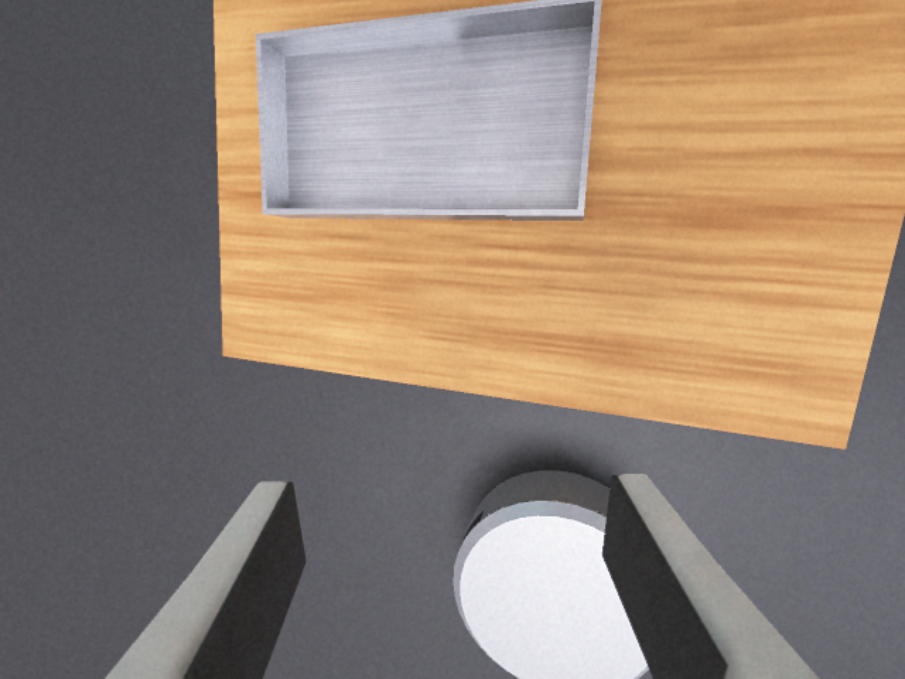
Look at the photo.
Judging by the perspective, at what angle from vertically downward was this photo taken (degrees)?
18
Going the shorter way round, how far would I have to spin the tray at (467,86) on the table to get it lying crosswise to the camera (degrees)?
2
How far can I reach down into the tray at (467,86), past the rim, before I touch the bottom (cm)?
1.6
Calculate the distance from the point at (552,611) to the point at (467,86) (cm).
21.4
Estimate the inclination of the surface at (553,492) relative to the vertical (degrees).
0
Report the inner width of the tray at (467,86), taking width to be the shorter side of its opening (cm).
6.8
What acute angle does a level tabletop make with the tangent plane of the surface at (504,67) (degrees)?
0
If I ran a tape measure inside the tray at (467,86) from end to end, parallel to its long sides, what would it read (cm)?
13.4
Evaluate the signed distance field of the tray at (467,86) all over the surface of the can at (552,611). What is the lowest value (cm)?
10.8
